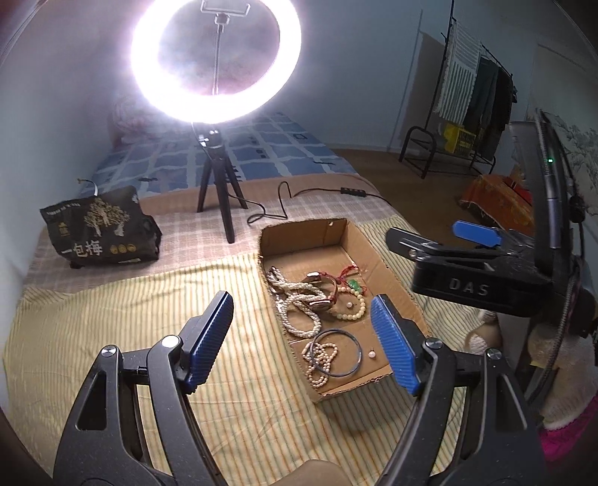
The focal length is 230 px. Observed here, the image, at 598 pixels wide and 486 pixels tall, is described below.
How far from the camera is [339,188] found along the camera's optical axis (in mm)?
622

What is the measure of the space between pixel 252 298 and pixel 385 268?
0.205 m

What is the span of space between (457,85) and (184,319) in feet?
7.461

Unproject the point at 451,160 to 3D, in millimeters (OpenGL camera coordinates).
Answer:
(1819, 908, -2215)

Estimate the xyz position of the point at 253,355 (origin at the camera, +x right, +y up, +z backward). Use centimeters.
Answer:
(-6.0, -15.3, -26.4)

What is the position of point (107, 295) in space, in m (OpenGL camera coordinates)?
(-0.320, -0.099, -0.276)

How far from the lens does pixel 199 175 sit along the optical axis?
2.056 ft

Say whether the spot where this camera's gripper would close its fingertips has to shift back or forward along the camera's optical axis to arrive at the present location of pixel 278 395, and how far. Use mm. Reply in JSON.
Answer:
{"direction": "forward", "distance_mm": 98}

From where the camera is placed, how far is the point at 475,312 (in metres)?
0.341

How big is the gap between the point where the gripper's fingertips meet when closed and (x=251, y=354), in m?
0.189

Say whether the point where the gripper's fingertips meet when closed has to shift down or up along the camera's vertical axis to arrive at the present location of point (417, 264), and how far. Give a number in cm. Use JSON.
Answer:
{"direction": "up", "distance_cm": 2.1}

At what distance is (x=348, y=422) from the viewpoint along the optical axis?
205 millimetres

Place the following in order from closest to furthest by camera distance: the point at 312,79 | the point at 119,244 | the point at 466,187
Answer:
the point at 119,244
the point at 312,79
the point at 466,187

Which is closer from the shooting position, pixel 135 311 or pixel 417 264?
pixel 417 264

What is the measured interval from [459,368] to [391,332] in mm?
36

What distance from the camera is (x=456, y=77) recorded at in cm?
122.8

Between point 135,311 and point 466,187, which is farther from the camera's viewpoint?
point 466,187

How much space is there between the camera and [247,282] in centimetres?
35.1

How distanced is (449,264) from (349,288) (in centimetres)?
26.2

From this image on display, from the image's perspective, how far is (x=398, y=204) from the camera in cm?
131.8

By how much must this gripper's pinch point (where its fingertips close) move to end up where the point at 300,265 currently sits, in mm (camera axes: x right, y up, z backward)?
(1, -14, -254)

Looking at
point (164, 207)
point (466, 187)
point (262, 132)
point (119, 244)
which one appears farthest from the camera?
point (466, 187)

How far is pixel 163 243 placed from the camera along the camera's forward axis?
1.280 feet

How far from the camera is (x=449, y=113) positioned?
1.469m

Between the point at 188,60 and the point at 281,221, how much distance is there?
0.359 metres

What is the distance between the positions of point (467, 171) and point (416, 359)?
3.097 metres

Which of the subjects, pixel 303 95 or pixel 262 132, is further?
pixel 303 95
